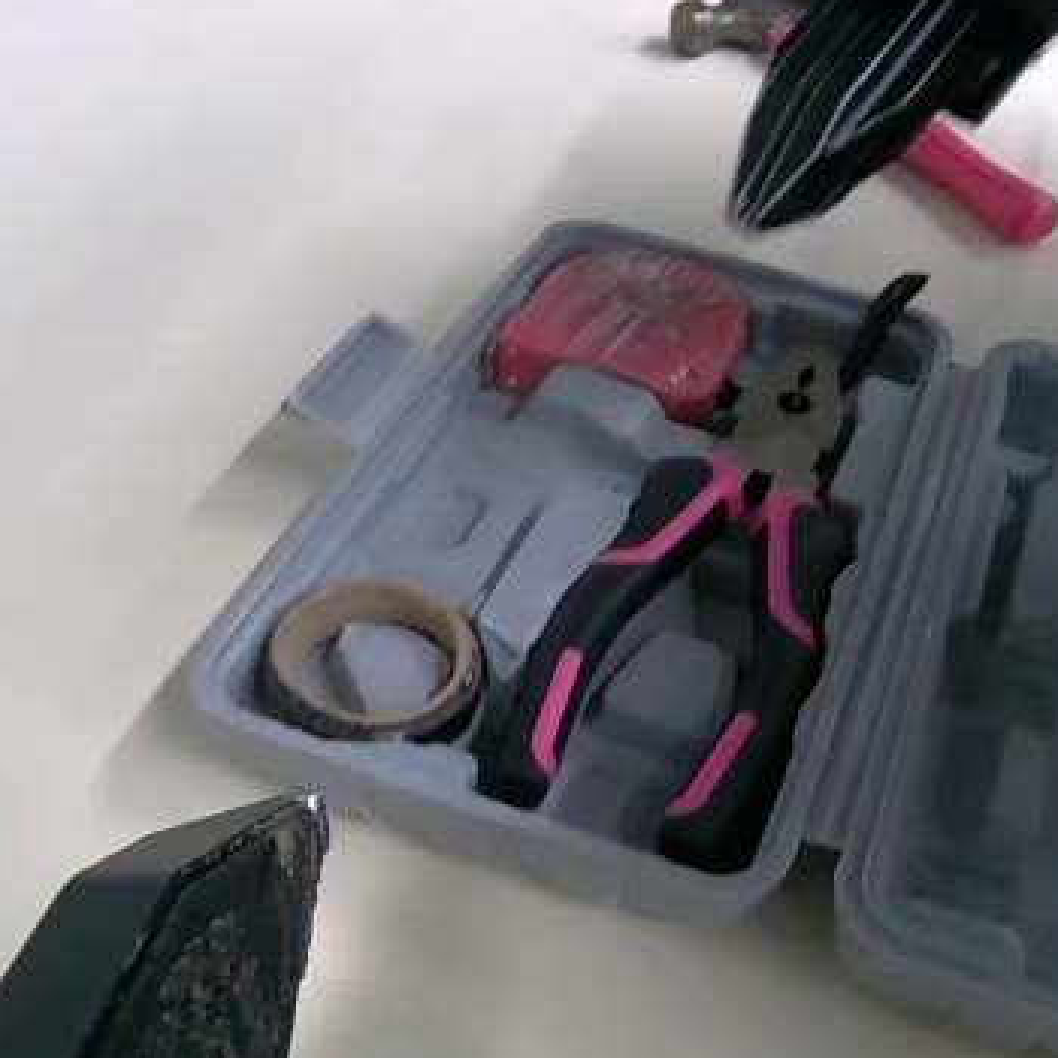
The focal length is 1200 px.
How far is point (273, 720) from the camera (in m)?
0.234
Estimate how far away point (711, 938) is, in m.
0.216
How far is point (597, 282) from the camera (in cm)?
32.0
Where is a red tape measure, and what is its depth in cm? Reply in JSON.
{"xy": [624, 321], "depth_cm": 30.9}
